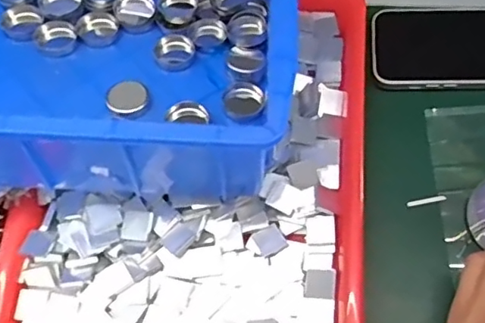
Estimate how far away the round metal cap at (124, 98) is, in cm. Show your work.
Edge pixels: (105, 98), (149, 98)
Physical span ≈ 3.1 cm
Span in pixels = 149 − 105 = 44 px
Focal length ≈ 540 px
Distance = focal length × physical span ÷ span in pixels = 540 × 3.1 ÷ 44 = 38.0 cm
